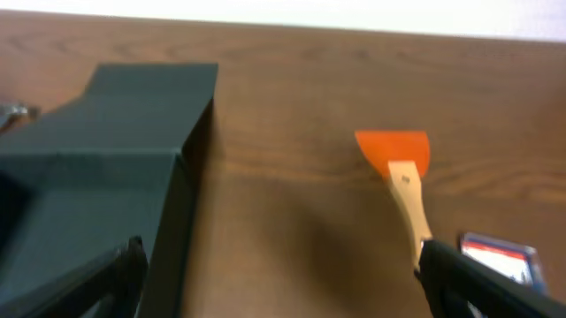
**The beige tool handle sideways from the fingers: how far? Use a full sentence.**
The TCP must translate sideways to align with the beige tool handle, by 14.3 cm to the right.

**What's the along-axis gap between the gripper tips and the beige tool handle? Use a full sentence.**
The forward distance from the fingertips along the gripper's pointing direction to the beige tool handle is 22.3 cm.

